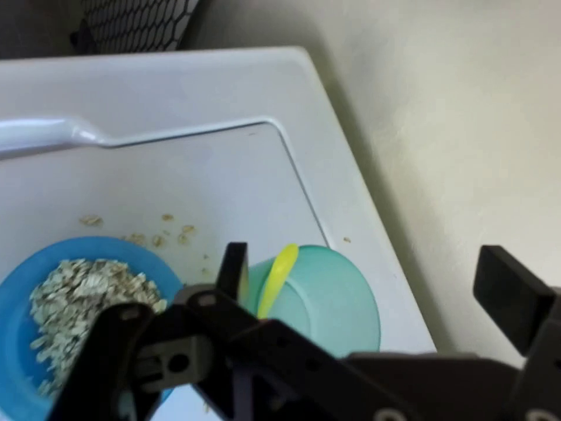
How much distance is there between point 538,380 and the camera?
7.8 cm

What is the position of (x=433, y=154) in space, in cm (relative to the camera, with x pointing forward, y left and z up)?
(49.1, -17.5, 6.4)

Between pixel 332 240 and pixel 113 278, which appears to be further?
pixel 332 240

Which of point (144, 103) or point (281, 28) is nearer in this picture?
point (144, 103)

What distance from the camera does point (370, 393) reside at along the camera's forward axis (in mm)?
74

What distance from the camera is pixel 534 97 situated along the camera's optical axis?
40.0 cm

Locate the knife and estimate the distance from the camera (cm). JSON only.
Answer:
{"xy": [277, 277], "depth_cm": 22.5}

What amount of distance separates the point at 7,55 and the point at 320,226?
1237mm

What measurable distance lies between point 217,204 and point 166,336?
0.916 feet

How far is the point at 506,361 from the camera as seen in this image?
493 mm

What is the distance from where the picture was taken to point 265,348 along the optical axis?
0.291ft

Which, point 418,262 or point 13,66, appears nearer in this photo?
point 13,66

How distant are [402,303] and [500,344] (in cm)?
12.9

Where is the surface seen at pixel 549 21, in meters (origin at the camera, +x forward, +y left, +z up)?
(0.378, -0.236, 0.166)

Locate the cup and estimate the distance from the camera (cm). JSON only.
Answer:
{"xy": [324, 300], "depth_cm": 27.5}

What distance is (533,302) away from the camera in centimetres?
12.5

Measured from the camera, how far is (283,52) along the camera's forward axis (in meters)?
0.492

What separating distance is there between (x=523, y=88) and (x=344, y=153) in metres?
0.186

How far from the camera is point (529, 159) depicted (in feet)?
1.369
